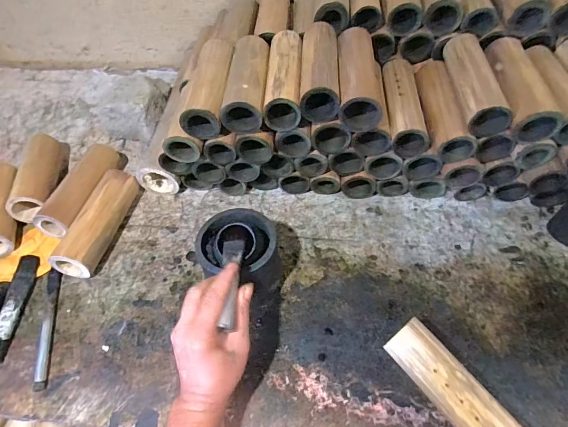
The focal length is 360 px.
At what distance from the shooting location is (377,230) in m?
0.57

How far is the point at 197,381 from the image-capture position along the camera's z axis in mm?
352

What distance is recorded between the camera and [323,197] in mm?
632

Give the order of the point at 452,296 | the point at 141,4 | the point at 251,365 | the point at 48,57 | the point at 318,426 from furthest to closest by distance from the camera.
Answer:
the point at 48,57 > the point at 141,4 > the point at 452,296 > the point at 251,365 > the point at 318,426

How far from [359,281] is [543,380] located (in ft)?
0.81

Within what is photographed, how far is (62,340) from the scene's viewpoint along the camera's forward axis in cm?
48.7

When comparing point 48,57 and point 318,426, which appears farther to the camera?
point 48,57

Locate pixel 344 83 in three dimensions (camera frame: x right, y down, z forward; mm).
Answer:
(82, -176, 482)

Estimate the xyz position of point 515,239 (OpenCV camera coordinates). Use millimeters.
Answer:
(361, 41, 556)

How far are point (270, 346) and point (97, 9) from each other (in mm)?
817

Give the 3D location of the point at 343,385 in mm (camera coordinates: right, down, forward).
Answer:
(73, 212, 440)

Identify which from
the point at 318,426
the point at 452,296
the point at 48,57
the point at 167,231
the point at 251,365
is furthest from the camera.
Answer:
the point at 48,57

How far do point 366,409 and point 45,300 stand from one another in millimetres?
465

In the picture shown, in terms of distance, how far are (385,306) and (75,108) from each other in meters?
0.77

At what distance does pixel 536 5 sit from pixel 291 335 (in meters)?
0.58

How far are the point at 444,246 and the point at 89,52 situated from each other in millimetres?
912

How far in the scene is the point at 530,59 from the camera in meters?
0.52

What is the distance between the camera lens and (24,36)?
2.837ft

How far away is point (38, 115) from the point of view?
79.3 centimetres

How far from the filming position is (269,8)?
642 millimetres

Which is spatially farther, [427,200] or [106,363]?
[427,200]

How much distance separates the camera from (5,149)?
731 millimetres

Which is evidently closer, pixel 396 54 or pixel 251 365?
pixel 251 365
